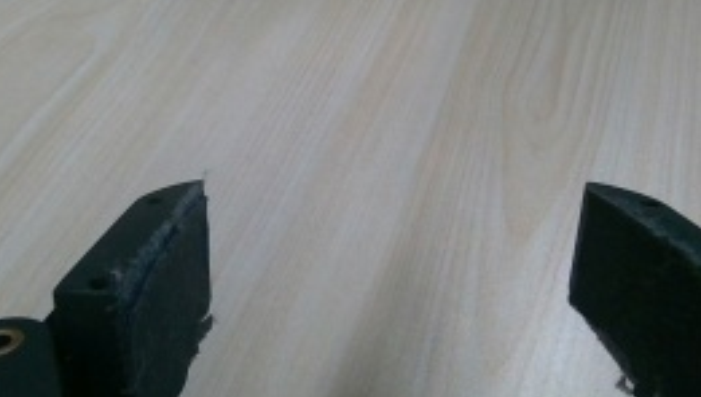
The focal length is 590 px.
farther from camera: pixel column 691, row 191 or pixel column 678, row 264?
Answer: pixel column 691, row 191
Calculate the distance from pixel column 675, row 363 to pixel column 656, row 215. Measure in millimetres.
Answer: 22
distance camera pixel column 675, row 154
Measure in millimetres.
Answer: 207
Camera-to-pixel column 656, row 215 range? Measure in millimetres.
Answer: 88
